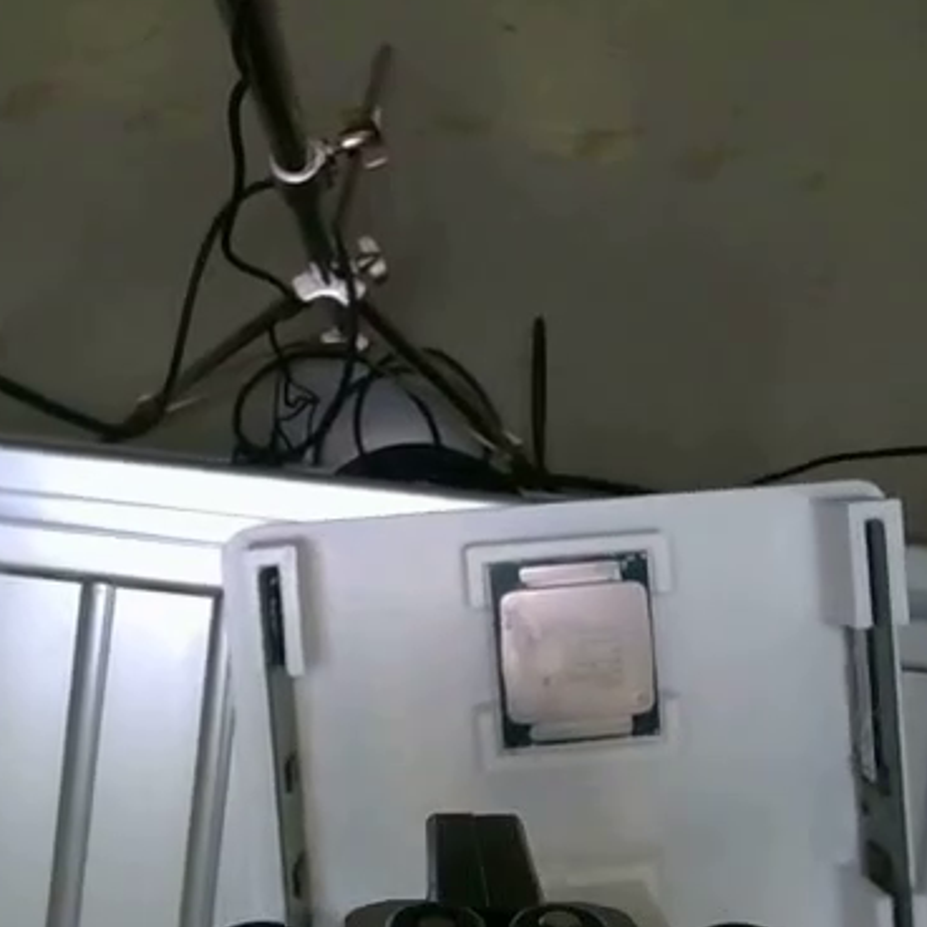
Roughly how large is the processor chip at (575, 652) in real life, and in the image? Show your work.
Real span ≈ 5.1 cm
Edges: (567, 559), (583, 740)
Apparent span = √((583 - 567)² + (740 - 559)²) = 182 px
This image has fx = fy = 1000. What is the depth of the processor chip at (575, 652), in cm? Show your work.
Distance from the camera = focal length · real span / apparent span = 1000 · 5.1 / 182 = 28.0 cm
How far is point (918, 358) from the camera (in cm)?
118.0
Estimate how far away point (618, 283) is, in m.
1.169
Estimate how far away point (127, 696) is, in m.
0.294
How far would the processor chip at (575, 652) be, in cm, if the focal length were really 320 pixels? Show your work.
Distance from the camera = focal length · real span / apparent span = 320 · 5.1 / 182 = 9.0 cm
